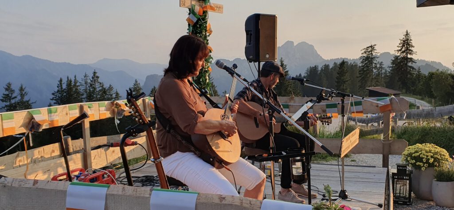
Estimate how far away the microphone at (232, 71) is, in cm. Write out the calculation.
Edge pixels: (215, 61), (249, 82)
Actual size across the view ≈ 31.0 cm
Apparent size = √((249 - 215)² + (82 - 61)²) = 40 px
Focal length ≈ 360 px
Distance = focal length · actual size / apparent size = 360 · 31.0 / 40 = 279.0 cm
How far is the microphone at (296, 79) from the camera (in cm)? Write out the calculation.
Edge pixels: (285, 77), (311, 80)
Actual size across the view ≈ 25.3 cm
Apparent size = √((311 - 285)² + (80 - 77)²) = 26 px
Distance = focal length · actual size / apparent size = 360 · 25.3 / 26 = 350.3 cm
